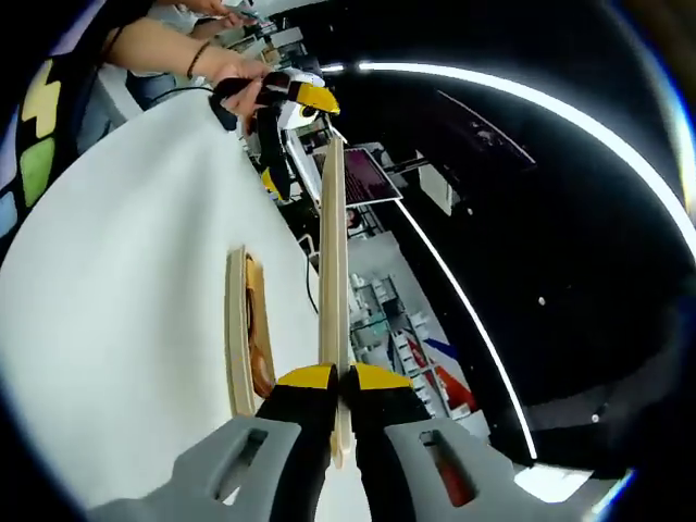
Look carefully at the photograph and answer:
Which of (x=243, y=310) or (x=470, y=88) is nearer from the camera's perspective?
(x=243, y=310)

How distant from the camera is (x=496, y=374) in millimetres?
3316

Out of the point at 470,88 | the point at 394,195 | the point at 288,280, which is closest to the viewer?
the point at 288,280

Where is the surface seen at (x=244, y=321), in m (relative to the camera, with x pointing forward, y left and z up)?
(0.211, 0.102, -0.062)

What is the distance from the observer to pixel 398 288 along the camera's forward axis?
215.78 inches

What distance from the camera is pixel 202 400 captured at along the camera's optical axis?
12.6 centimetres

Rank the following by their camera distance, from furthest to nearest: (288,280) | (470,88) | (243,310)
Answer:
(470,88), (288,280), (243,310)

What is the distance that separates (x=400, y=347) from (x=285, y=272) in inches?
188.29

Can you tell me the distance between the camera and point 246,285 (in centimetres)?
25.8

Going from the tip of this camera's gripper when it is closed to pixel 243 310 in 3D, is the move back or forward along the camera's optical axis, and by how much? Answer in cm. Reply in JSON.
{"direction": "forward", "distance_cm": 9.1}

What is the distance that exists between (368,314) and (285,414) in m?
4.53

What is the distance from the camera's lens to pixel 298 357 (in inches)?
14.71

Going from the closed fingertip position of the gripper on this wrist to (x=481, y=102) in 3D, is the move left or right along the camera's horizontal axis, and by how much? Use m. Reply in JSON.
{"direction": "right", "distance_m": 1.616}

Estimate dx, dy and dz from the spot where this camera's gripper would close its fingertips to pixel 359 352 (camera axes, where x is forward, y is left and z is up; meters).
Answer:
(3.955, -0.255, -1.691)

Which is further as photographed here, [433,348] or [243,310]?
[433,348]

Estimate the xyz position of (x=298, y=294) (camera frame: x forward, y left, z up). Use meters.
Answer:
(0.540, 0.112, -0.082)

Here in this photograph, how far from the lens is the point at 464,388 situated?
377.5cm

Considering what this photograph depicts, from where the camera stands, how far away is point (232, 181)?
34.6 cm

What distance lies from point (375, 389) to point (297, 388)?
3.1 cm

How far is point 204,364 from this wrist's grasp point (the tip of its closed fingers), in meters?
0.13

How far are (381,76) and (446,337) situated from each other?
572.8cm

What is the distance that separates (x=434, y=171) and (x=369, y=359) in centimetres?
350.5

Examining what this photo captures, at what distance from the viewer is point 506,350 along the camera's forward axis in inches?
114.73

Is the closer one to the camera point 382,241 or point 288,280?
point 288,280

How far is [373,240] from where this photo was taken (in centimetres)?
626.8

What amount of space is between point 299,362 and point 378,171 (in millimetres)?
658

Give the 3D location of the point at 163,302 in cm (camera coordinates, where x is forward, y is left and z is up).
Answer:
(13.1, 13.6, -3.2)
